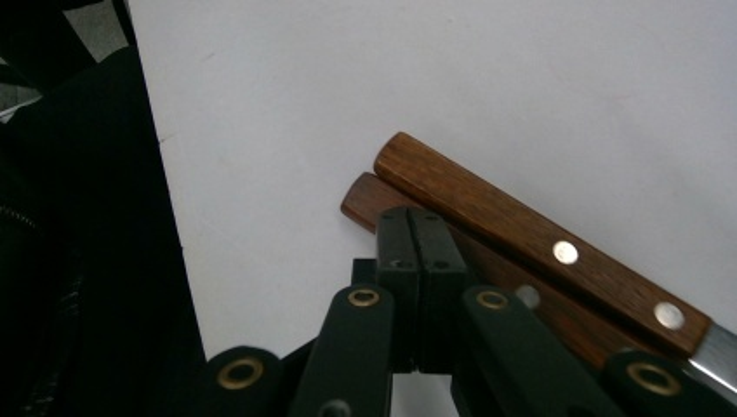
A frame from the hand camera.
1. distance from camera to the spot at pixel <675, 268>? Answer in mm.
around 104 millimeters
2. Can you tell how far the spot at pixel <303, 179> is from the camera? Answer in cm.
around 13.5 centimeters
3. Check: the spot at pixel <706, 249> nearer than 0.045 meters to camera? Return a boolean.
false
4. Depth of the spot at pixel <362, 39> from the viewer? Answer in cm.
around 15.9 centimeters
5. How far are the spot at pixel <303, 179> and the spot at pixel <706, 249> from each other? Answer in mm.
around 124 millimeters
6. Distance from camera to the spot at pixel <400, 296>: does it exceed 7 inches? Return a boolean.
false
